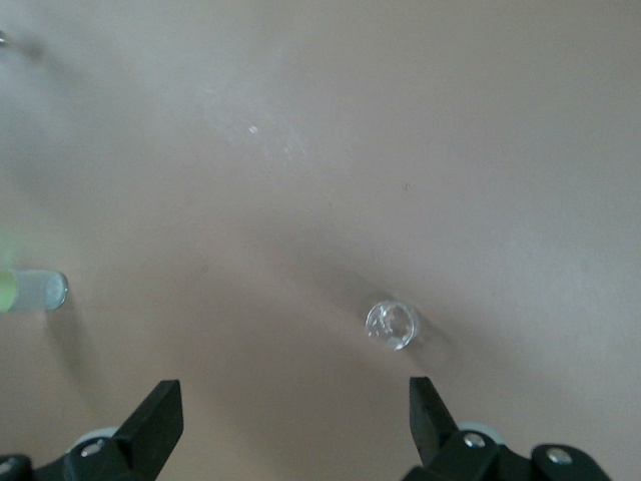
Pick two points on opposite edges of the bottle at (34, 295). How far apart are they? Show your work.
Actual size: about 6.8 cm
Edge pixels: (34, 271), (34, 310)
Apparent size = 310 - 271 = 39 px
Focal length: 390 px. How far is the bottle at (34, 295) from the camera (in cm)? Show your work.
Depth = focal length * actual size / apparent size = 390 * 6.8 / 39 = 68.0 cm
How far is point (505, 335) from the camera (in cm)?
41.4
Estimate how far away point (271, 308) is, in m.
0.532
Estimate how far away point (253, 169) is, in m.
0.570
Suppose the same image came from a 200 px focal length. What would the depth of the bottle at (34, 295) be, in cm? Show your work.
Depth = focal length * actual size / apparent size = 200 * 6.8 / 39 = 34.9 cm
